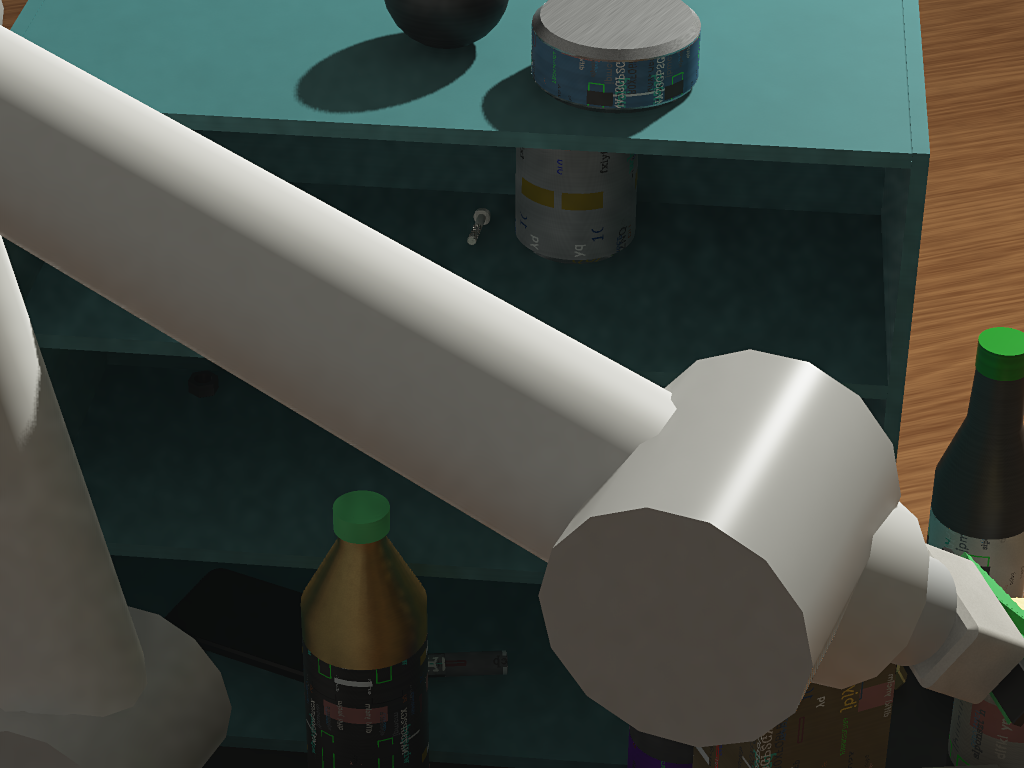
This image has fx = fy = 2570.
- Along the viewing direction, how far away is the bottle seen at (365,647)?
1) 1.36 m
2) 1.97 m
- 1
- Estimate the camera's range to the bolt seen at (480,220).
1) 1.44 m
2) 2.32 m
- 1
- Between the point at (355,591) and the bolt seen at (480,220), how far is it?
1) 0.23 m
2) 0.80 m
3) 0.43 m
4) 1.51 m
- 1
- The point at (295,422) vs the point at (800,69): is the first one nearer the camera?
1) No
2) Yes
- 1
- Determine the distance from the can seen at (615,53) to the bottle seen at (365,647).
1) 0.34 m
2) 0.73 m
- 1
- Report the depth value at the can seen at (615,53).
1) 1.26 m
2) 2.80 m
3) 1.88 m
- 1
